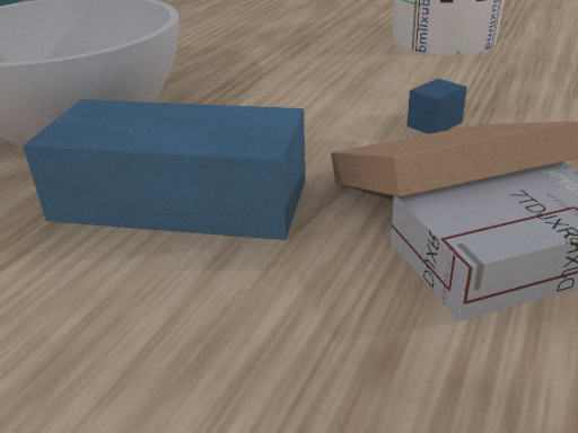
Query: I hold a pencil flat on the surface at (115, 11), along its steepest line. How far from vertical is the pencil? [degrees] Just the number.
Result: 10
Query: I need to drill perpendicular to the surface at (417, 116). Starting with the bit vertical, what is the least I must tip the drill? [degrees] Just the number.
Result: 90
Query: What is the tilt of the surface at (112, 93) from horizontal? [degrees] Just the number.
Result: 68
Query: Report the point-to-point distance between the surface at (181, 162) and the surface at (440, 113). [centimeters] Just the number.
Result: 16.7
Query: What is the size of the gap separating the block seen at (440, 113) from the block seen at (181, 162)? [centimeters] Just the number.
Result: 9.1
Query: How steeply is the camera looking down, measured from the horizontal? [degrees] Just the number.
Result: 33
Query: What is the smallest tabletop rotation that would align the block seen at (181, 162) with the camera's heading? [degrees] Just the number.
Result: 78
